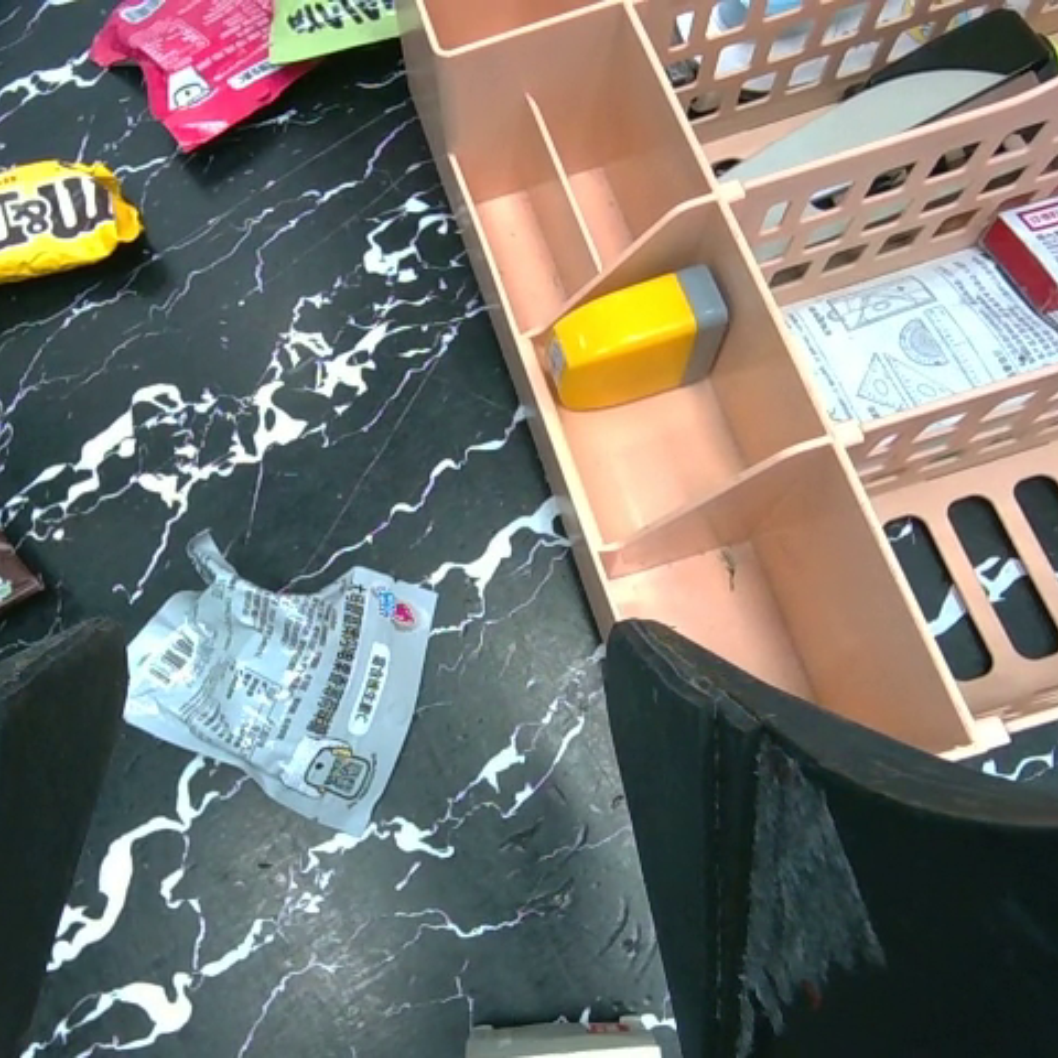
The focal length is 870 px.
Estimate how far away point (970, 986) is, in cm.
6.1
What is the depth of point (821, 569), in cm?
25.3
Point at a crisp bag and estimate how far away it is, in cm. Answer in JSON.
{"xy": [292, 688], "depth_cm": 28.2}
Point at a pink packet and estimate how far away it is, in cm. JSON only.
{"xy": [199, 54], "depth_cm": 38.7}
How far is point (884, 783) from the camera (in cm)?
7.5
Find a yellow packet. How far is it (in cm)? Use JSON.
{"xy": [42, 219], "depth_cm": 35.9}
